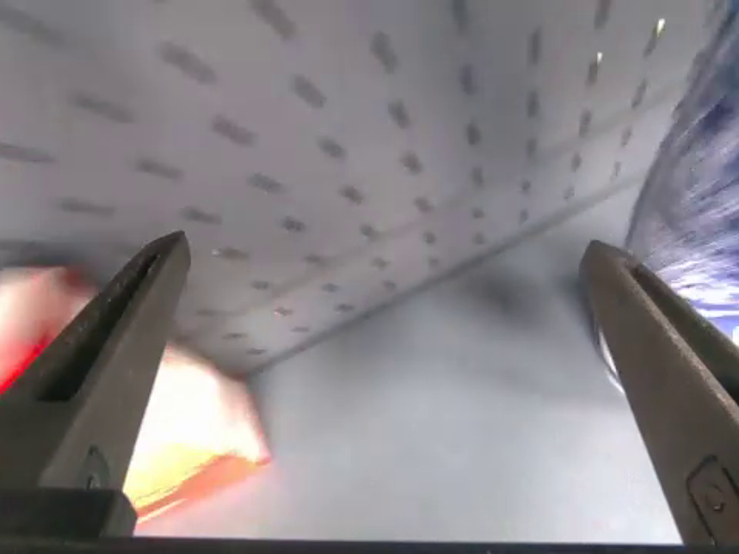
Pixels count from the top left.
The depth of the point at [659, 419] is 94mm.
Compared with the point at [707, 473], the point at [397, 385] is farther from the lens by 164mm.
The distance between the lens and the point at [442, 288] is 264mm.
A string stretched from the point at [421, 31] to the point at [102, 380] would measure 126mm.
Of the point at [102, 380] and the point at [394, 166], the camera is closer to the point at [102, 380].
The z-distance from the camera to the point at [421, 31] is 148mm.
